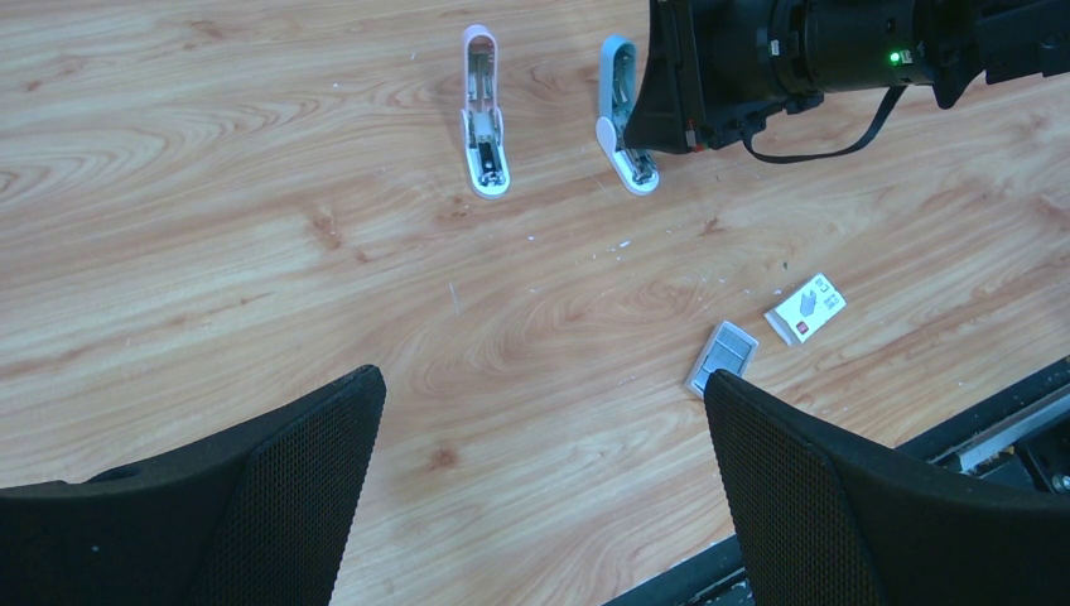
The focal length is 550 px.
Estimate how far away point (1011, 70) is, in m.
0.204
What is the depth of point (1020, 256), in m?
0.480
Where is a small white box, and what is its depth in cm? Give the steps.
Position in the image: (815, 303)
Edges: (793, 294), (819, 326)
Apparent size = √((819 - 793)² + (326 - 294)²) = 41 px
Physical size ≈ 3.0 cm
Depth = focal length × physical size / apparent size = 550 × 3.0 / 41 = 40.2 cm
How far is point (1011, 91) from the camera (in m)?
0.549
